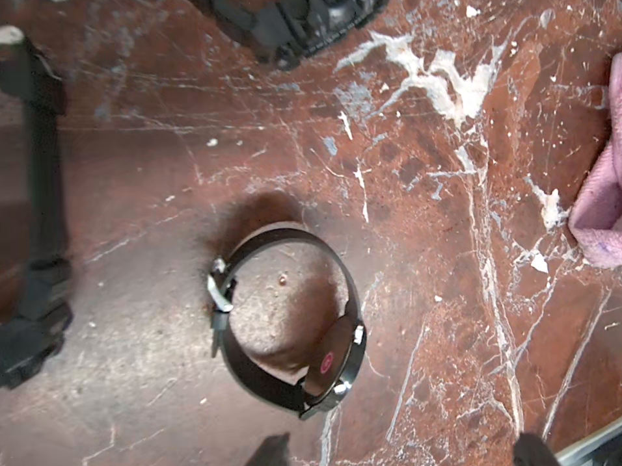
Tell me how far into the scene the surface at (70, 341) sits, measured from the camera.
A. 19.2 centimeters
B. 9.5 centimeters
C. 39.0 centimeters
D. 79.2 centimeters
A.
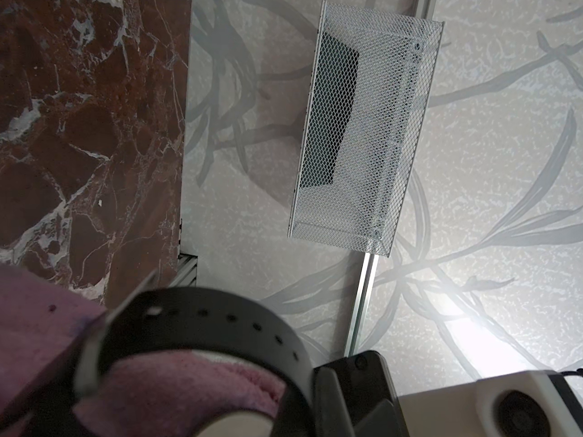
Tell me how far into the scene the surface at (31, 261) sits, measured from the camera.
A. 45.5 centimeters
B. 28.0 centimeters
B.
